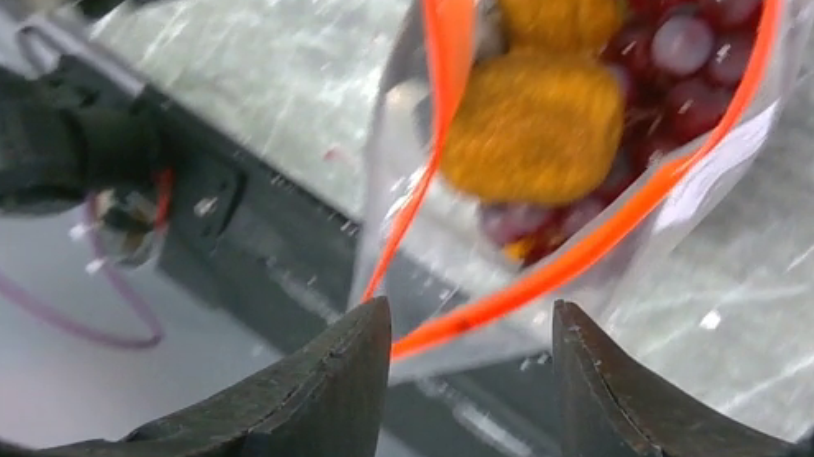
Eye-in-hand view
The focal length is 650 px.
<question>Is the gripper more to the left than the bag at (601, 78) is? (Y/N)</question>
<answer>Y</answer>
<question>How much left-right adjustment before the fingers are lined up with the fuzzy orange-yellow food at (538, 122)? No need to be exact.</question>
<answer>right: 21 mm</answer>
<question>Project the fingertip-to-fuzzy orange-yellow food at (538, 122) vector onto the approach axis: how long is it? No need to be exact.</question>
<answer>89 mm</answer>
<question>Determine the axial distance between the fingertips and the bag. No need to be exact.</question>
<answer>105 mm</answer>
